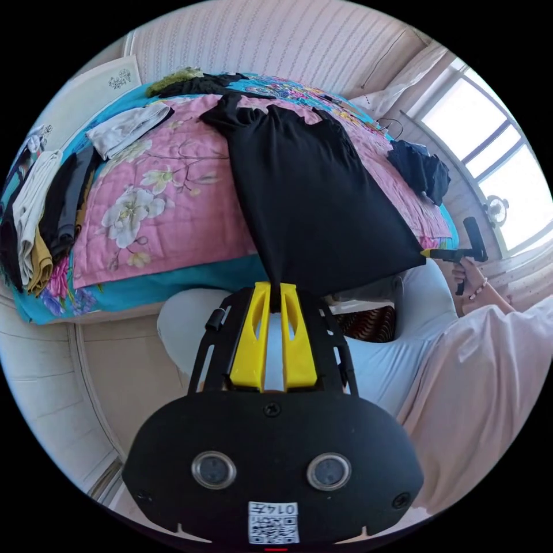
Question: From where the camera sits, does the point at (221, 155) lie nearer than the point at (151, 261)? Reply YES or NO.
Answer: NO

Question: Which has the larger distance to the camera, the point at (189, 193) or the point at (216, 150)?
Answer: point at (216, 150)

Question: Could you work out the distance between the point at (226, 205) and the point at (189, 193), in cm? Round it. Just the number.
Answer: 10

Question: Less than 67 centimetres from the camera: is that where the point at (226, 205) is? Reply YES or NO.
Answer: YES

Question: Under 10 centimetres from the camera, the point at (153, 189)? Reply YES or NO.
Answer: NO

